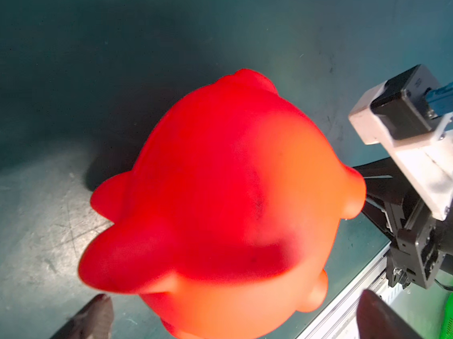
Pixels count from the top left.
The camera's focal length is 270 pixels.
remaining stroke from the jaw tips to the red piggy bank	0.008 metres.
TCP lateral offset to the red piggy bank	Left by 0.001 metres.
